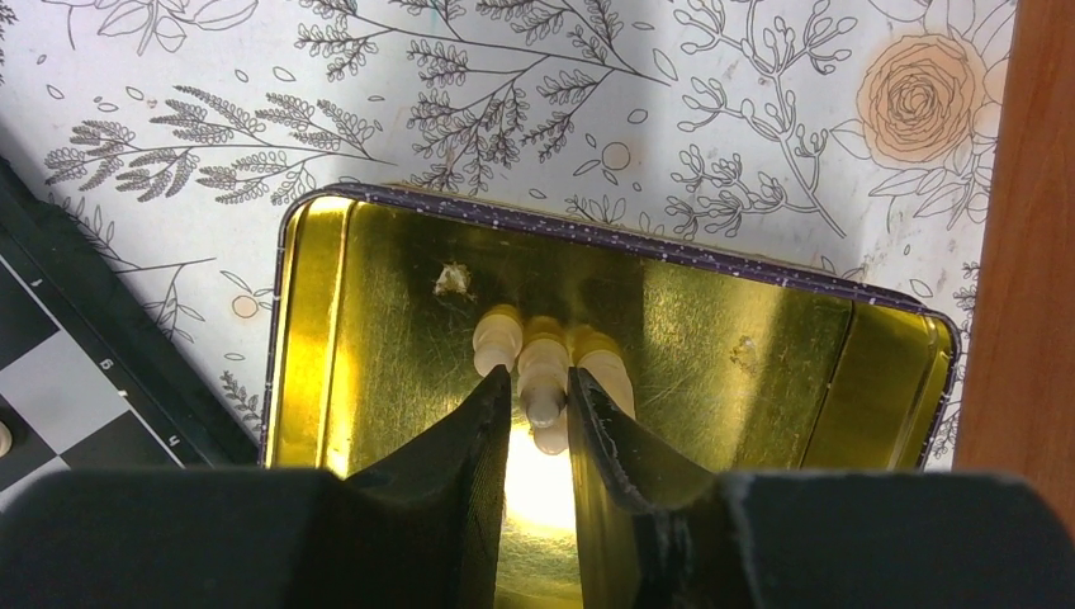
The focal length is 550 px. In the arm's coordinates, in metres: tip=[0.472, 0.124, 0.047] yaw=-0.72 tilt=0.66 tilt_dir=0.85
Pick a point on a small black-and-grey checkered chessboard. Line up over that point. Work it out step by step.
Small black-and-grey checkered chessboard: pixel (56, 382)
Going straight down, the gripper lands at: (539, 377)
Gap right in the image ≈ -0.156 m
Gap up in the image ≈ -0.009 m
Image right, in the arm's axes = (cos(yaw), sin(yaw)) = (cos(-0.72), sin(-0.72)) = (0.752, -0.659)
Image up, in the arm's axes = (-sin(yaw), cos(yaw)) = (0.659, 0.752)
Move = gap right · image right + gap up · image up = -0.156 · (0.752, -0.659) + (-0.009) · (0.659, 0.752) = (-0.123, 0.096) m
Target = tip + move = (0.472, 0.124) + (-0.123, 0.096) = (0.349, 0.220) m
Distance to move = √((-0.123)² + 0.096²) = 0.156 m
Lined up already (within 0.02 m)? 0.156 ≥ 0.02, so no
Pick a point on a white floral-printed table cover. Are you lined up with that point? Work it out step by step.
White floral-printed table cover: pixel (382, 89)
Going straight down, the gripper lands at: (539, 377)
Gap right in the image ≈ -0.049 m
Gap up in the image ≈ 0.081 m
Image right, in the arm's axes = (cos(yaw), sin(yaw)) = (cos(-0.72), sin(-0.72)) = (0.752, -0.659)
Image up, in the arm's axes = (-sin(yaw), cos(yaw)) = (0.659, 0.752)
Move = gap right · image right + gap up · image up = -0.049 · (0.752, -0.659) + 0.081 · (0.659, 0.752) = (0.017, 0.093) m
Target = tip + move = (0.472, 0.124) + (0.017, 0.093) = (0.489, 0.217) m
Distance to move = √(0.017² + 0.093²) = 0.095 m
Lined up (within 0.02 m)? 0.095 ≥ 0.02, so no
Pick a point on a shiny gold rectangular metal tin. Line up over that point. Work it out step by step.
Shiny gold rectangular metal tin: pixel (761, 368)
Going straight down, the gripper lands at: (539, 377)
Gap right in the image ≈ 0.076 m
Gap up in the image ≈ -0.011 m
Image right, in the arm's axes = (cos(yaw), sin(yaw)) = (cos(-0.72), sin(-0.72)) = (0.752, -0.659)
Image up, in the arm's axes = (-sin(yaw), cos(yaw)) = (0.659, 0.752)
Move = gap right · image right + gap up · image up = 0.076 · (0.752, -0.659) + (-0.011) · (0.659, 0.752) = (0.050, -0.058) m
Target = tip + move = (0.472, 0.124) + (0.050, -0.058) = (0.522, 0.066) m
Distance to move = √(0.050² + (-0.058)²) = 0.077 m
Lined up already (within 0.02 m)? 0.077 ≥ 0.02, so no
